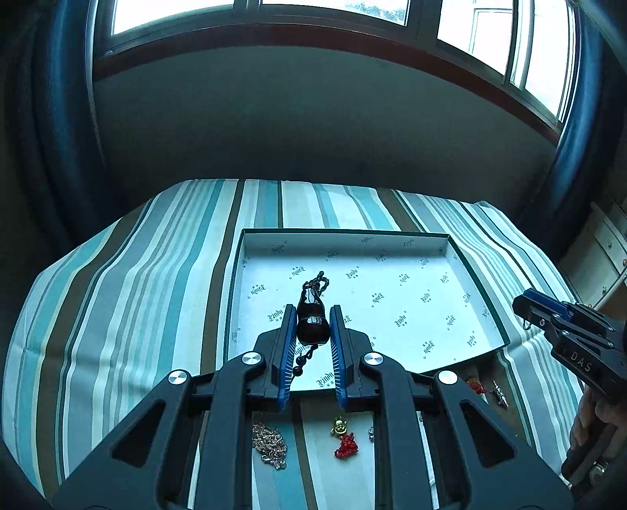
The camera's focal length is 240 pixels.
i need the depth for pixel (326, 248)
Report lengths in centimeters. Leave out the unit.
34.5

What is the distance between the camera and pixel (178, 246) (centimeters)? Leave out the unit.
34.6

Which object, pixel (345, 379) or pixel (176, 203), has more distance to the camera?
pixel (176, 203)

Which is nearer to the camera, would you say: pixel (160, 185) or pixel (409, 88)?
pixel (409, 88)

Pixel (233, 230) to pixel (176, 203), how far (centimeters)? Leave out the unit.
16.6

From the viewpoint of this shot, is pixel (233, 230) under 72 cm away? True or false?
true

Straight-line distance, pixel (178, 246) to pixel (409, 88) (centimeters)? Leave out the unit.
74.2

